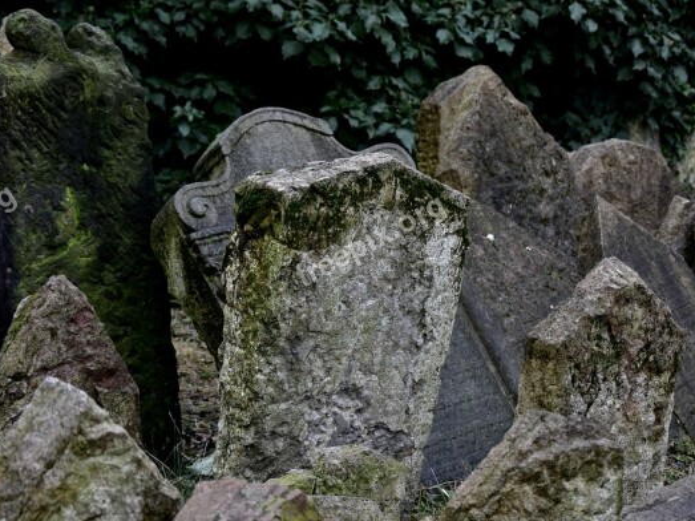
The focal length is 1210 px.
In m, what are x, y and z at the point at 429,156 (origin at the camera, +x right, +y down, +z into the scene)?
(0.45, -0.57, 6.62)

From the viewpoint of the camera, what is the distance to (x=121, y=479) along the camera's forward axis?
2.95m

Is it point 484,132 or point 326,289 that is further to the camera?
point 484,132

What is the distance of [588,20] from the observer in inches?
387

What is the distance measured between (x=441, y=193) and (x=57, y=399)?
1.74 m

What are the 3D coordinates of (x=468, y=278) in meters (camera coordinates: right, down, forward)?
(0.56, 0.08, 5.64)

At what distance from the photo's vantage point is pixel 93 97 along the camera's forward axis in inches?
218

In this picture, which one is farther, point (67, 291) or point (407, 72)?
point (407, 72)

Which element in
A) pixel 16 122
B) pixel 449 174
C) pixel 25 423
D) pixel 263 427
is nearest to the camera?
pixel 25 423

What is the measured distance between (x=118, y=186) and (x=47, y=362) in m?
1.27

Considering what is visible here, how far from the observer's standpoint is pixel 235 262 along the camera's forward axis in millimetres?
4023

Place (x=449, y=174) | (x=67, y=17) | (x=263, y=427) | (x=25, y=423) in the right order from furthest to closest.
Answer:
(x=67, y=17) → (x=449, y=174) → (x=263, y=427) → (x=25, y=423)

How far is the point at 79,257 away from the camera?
5.43 meters

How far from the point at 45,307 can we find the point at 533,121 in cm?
301

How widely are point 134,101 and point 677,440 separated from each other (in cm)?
294

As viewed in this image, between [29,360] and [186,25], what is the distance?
5025 millimetres

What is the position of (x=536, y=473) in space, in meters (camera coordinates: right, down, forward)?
(0.50, 0.57, 3.21)

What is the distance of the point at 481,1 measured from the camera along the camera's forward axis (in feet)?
32.2

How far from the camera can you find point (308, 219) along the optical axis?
3933 mm

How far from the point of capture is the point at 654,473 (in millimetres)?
4228

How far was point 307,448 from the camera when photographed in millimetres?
4105

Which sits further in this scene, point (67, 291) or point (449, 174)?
point (449, 174)

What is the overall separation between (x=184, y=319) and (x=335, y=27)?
2.82 metres
